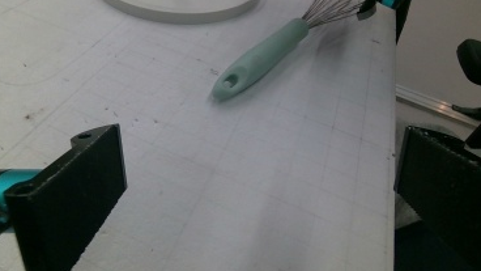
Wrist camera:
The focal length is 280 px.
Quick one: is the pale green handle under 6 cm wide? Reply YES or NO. YES
